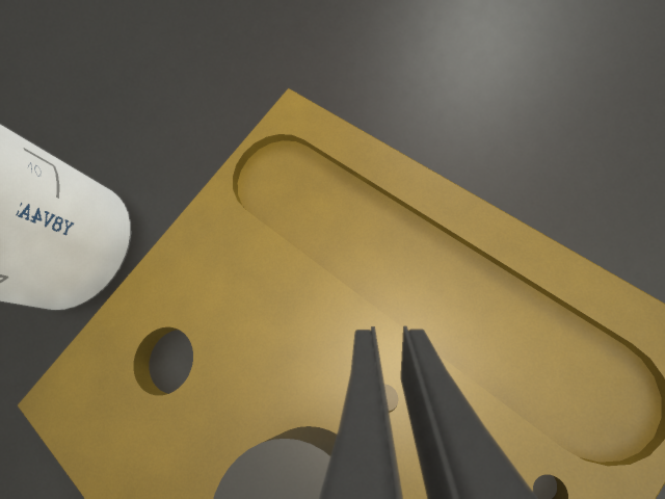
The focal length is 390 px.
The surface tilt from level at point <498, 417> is 0°.
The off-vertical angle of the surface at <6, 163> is 0°.
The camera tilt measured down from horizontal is 69°.
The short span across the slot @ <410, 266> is 0.04 meters.
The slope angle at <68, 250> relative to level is 90°.
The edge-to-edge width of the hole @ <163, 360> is 0.03 meters.
